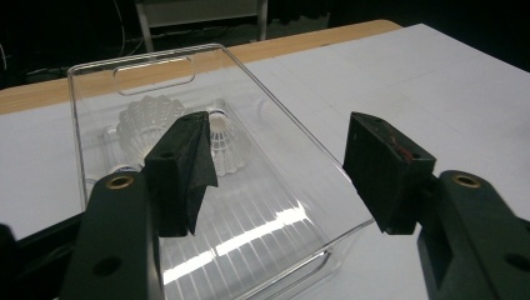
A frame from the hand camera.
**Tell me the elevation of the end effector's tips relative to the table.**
0.144 m

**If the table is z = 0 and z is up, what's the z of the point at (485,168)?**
0.000 m

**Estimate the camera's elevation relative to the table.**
0.218 m

